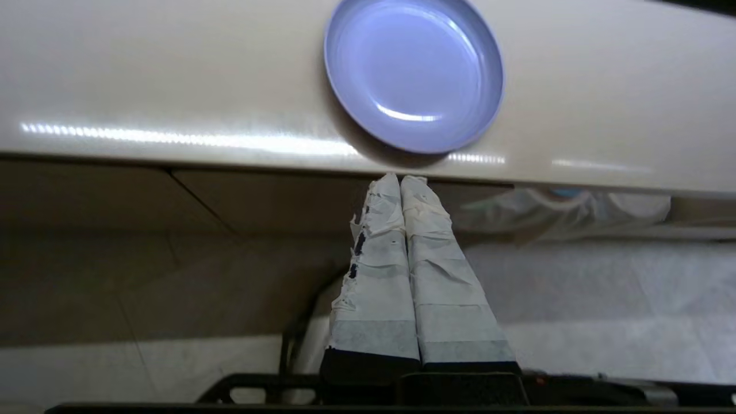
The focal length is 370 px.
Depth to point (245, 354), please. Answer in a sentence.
The range from the camera to point (245, 354) is 45.4 inches.
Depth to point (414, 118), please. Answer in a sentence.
The range from the camera to point (414, 118) is 15.4 inches.
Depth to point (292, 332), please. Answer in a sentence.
The range from the camera to point (292, 332) is 39.9 inches.
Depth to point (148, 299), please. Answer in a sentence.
The range from the camera to point (148, 299) is 43.5 inches.
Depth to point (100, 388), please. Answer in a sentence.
The range from the camera to point (100, 388) is 41.5 inches.
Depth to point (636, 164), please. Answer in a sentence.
The range from the camera to point (636, 164) is 18.8 inches.
